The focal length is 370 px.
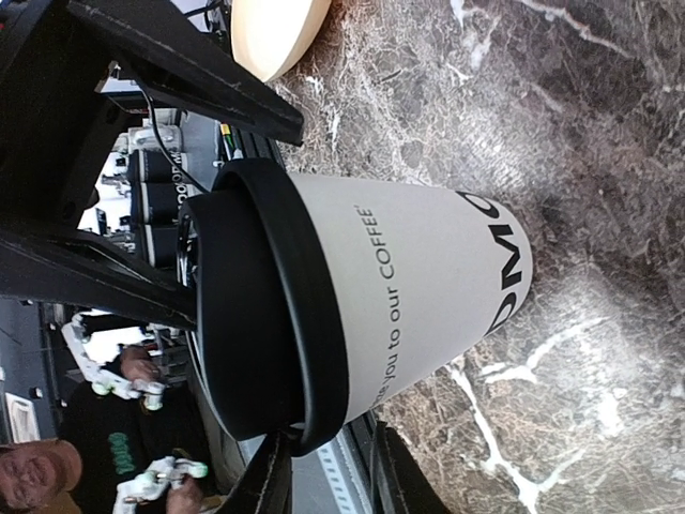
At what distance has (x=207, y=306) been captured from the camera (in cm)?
6.9

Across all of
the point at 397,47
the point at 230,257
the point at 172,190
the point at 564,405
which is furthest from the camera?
the point at 172,190

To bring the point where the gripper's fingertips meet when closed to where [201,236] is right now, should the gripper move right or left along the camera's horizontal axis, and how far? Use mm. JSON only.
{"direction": "left", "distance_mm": 28}

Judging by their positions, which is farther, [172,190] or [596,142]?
[172,190]

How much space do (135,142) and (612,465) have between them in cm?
83.0

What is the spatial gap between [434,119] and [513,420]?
0.503 feet

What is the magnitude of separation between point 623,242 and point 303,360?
0.383 feet

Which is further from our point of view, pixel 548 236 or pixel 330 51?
pixel 330 51

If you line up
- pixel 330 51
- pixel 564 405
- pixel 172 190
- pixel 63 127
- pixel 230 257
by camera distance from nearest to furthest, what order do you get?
pixel 230 257, pixel 63 127, pixel 564 405, pixel 330 51, pixel 172 190

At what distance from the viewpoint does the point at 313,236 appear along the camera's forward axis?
75 mm

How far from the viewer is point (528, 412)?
0.143 metres

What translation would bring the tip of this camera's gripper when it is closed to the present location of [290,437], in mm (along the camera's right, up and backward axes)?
(-11, 8, 11)

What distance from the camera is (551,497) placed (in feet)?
0.423

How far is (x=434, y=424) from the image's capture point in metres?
0.198

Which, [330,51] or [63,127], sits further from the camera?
[330,51]

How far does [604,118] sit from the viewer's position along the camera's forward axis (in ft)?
0.330

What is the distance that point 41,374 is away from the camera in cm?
354.9

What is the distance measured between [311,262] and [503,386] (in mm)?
133

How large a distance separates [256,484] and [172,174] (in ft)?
2.326

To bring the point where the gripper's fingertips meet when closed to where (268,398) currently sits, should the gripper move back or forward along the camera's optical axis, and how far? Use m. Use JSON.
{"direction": "back", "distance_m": 0.019}

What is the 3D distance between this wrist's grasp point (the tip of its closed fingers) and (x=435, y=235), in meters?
0.065

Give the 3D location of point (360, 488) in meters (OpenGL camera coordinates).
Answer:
(0.024, -0.200, -0.275)

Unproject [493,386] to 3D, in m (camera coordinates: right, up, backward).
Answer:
(0.079, -0.062, -0.160)

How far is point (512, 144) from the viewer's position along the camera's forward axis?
0.137m

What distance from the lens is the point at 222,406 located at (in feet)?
0.235

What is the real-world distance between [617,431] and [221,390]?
0.147 m

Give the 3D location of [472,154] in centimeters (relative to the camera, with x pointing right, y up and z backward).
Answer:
(6.4, 4.7, -15.6)
